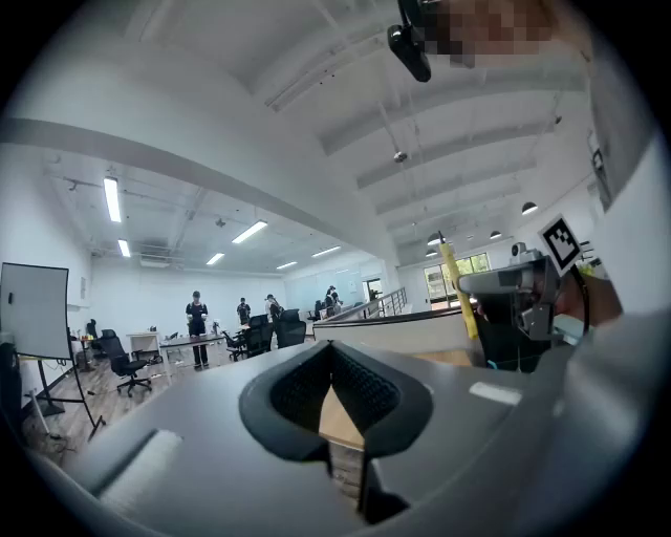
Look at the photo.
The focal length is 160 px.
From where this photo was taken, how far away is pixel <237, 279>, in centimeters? 598.4 centimeters
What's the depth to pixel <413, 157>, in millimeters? 2948 millimeters
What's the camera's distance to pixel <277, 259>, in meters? 7.444 meters
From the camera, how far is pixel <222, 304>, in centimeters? 527.1 centimeters
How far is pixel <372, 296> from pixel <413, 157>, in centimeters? 476.8 centimeters
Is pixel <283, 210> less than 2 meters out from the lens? yes
